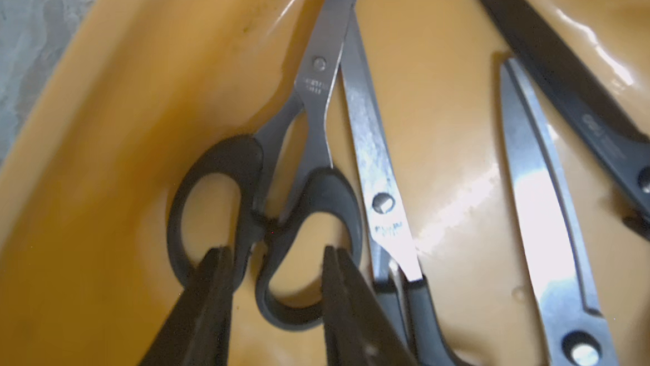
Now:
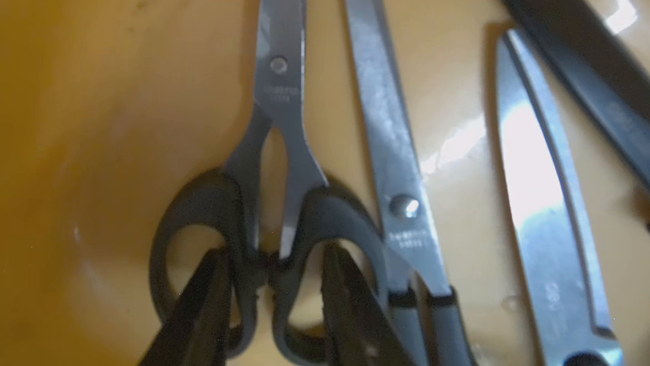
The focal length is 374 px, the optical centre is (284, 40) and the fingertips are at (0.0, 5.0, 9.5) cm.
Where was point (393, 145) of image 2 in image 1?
[373, 152]
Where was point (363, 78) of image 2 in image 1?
[350, 100]
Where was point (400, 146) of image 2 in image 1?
[379, 153]
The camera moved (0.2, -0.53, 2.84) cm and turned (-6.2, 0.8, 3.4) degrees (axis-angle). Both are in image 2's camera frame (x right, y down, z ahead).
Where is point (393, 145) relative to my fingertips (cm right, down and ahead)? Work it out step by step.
In image 1: (373, 152)
Lens distortion: small
With the camera's turn undone = (373, 152) rotated by (6.2, -0.8, -3.4) degrees = (370, 104)
Parallax in y = 104 - 145 = -41 px
Pixels from centre = 104 - 40 = 64 px
Depth = (focal length * move down - pixels from centre * move ahead) / parallax = (374 * (-0.53) - 64 * 2.84) / (-41) = (-198.22 - 181.76) / (-41) = -379.98 / (-41) = 9.3 cm
Right of the camera ~ 2.7 cm
Down from the camera ~ 2.4 cm
Offset = (right, down, depth) - fingertips = (2.7, 2.4, 9.3) - (0.0, 5.0, 9.5) = (2.7, -2.6, -0.2) cm
Would the fingertips close on that exact spot? no
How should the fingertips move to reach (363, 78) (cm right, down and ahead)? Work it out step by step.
In image 1: (350, 100)
Lens distortion: small, but non-square pixels can throw off triangulation
Depth by eye ~ 9.4 cm
Right of the camera = (x - centre x) * depth / focal length = (363 - 284) * 9.4 / 374 = 2.0 cm
Down from the camera = (y - centre y) * depth / focal length = (78 - 40) * 9.4 / 374 = 1.0 cm
Offset = (right, down, depth) - fingertips = (2.0, 1.0, 9.4) - (0.0, 5.0, 9.5) = (2.0, -4.0, -0.1) cm
Would the fingertips close on that exact spot? no
